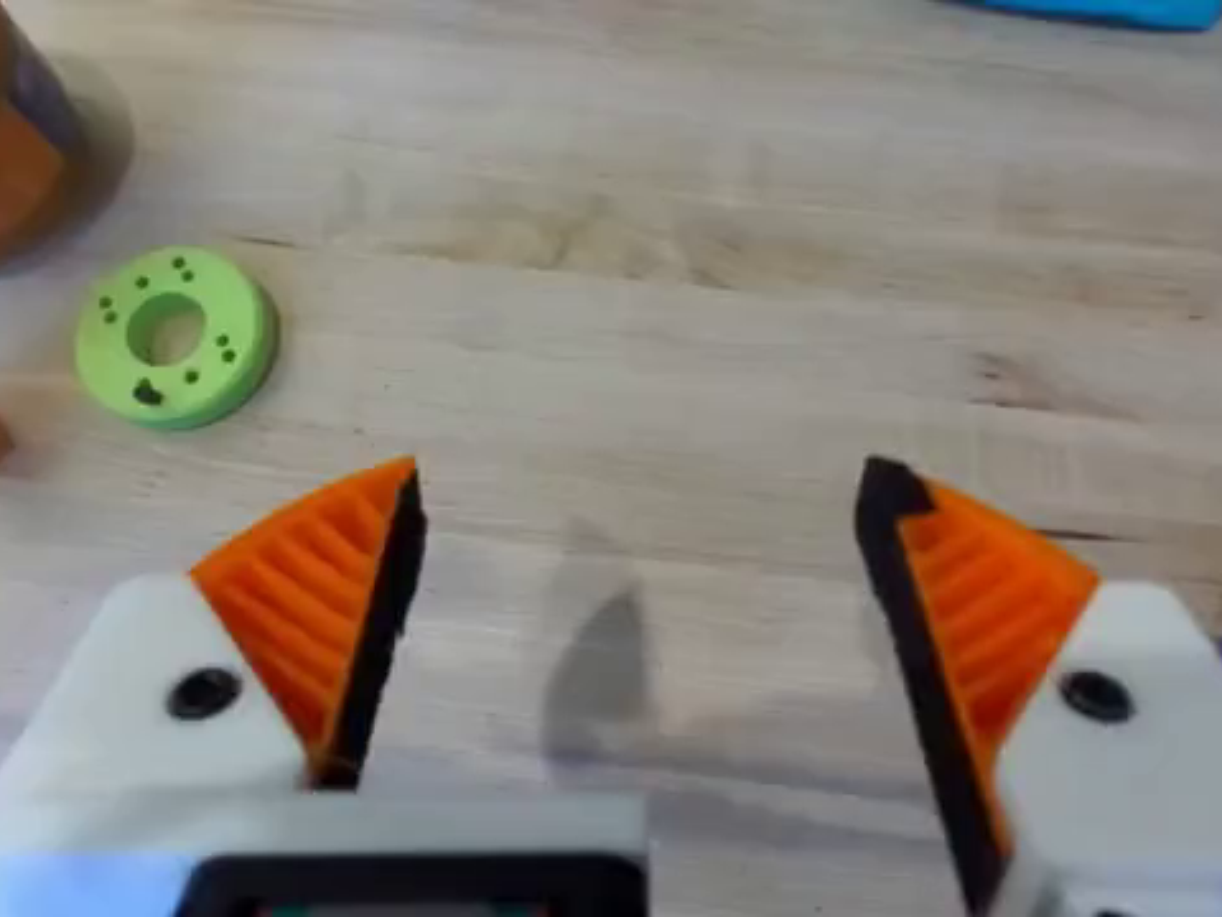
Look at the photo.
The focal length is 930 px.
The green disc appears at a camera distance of 42.7 centimeters.
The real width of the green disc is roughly 8.6 centimeters.
